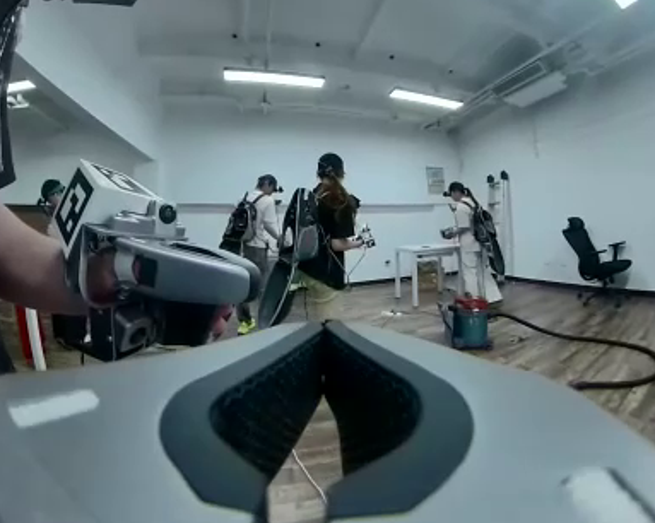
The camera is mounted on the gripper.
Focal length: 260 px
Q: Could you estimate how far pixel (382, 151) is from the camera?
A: Estimated at 4298 millimeters.
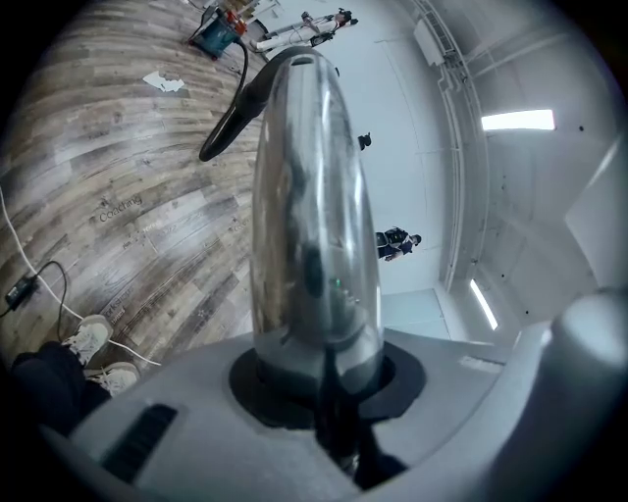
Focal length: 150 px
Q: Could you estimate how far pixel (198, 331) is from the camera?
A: Estimated at 556 millimeters.
